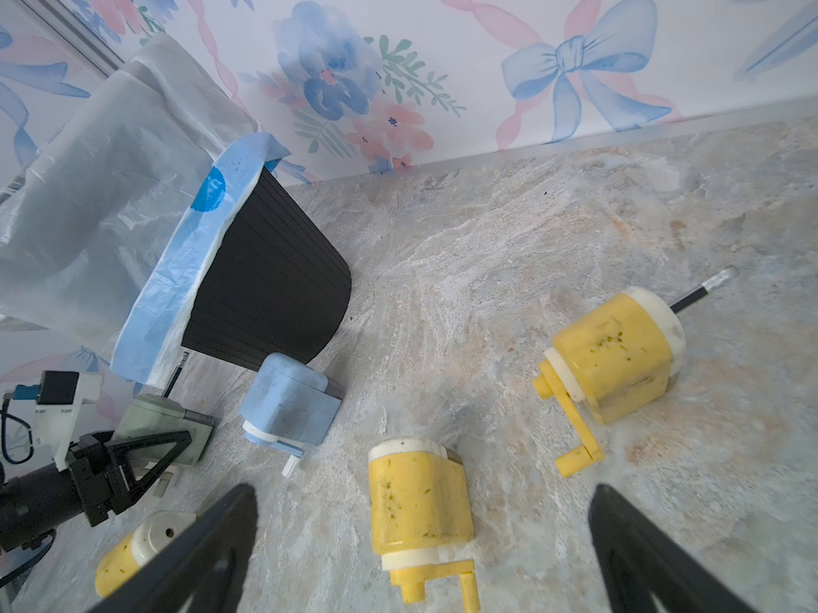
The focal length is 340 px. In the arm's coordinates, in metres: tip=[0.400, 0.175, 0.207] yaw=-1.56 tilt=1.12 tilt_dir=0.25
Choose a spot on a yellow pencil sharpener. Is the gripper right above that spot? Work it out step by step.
Yellow pencil sharpener: pixel (417, 484)
Where the gripper would land: (552, 538)
Offset right in the image ≈ -0.065 m
Offset up in the image ≈ 0.025 m
Image right, in the arm's axes = (cos(yaw), sin(yaw)) = (cos(-1.56), sin(-1.56)) = (0.011, -1.000)
Image up, in the arm's axes = (-sin(yaw), cos(yaw)) = (1.000, 0.011)
Move = offset right * image right + offset up * image up = -0.065 * (0.011, -1.000) + 0.025 * (1.000, 0.011) = (0.024, 0.065) m
Goal = tip + move = (0.400, 0.175) + (0.024, 0.065) = (0.424, 0.240) m
Distance to move = sqrt(0.024^2 + 0.065^2) = 0.069 m
Lined up (within 0.02 m)? 0.069 >= 0.02, so no
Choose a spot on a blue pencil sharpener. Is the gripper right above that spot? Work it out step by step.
Blue pencil sharpener: pixel (291, 403)
Where the gripper would land: (552, 538)
Offset right in the image ≈ -0.205 m
Offset up in the image ≈ 0.099 m
Image right, in the arm's axes = (cos(yaw), sin(yaw)) = (cos(-1.56), sin(-1.56)) = (0.011, -1.000)
Image up, in the arm's axes = (-sin(yaw), cos(yaw)) = (1.000, 0.011)
Move = offset right * image right + offset up * image up = -0.205 * (0.011, -1.000) + 0.099 * (1.000, 0.011) = (0.097, 0.206) m
Goal = tip + move = (0.400, 0.175) + (0.097, 0.206) = (0.497, 0.381) m
Distance to move = sqrt(0.097^2 + 0.206^2) = 0.228 m
Lined up (within 0.02 m)? 0.228 >= 0.02, so no
